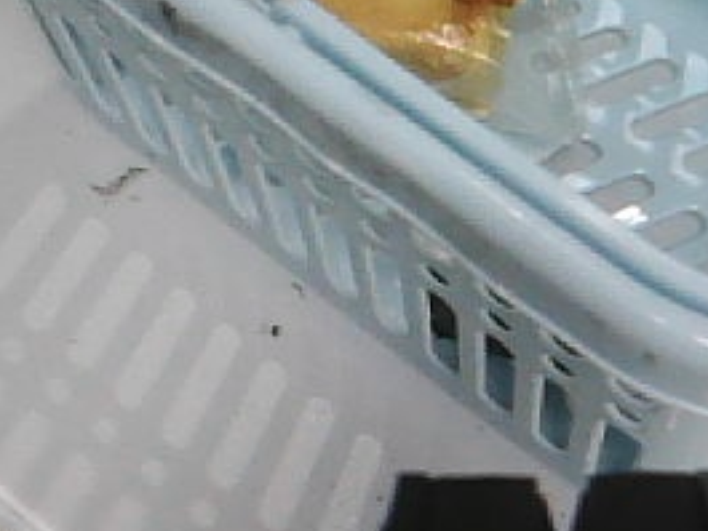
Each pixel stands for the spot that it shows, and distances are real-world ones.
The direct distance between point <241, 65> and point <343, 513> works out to 18 cm.
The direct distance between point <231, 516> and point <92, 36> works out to 14 cm.
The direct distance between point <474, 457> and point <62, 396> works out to 12 cm.
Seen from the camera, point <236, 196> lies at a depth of 40 cm.
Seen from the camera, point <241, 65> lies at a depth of 25 cm.
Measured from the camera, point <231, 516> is 39 cm away.
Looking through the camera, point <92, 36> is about 37 cm away.
